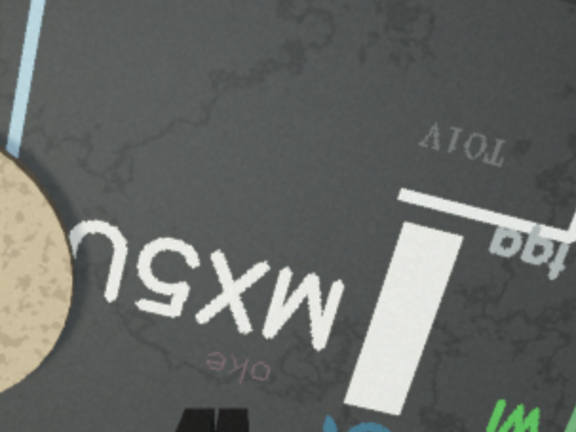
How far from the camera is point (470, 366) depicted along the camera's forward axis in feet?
0.769

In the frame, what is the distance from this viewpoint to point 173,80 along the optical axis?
20.6 centimetres

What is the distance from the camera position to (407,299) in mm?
227

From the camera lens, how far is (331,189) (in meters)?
0.216

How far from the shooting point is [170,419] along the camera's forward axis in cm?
23.7

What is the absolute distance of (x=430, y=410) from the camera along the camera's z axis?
0.783 ft
